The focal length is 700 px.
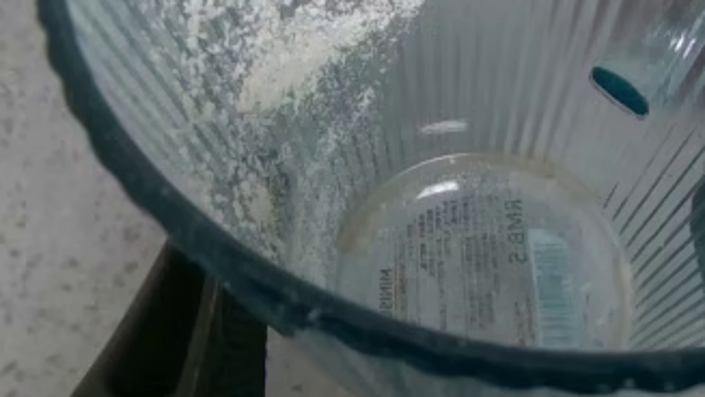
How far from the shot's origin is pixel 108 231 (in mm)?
216

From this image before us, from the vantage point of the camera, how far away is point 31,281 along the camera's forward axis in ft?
0.69

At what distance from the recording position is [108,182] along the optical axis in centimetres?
22.3

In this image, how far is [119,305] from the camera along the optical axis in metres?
0.20

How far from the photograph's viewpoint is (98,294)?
206mm

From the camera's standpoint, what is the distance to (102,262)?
8.31 inches

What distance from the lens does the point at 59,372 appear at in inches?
7.77

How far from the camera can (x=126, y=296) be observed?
0.20m
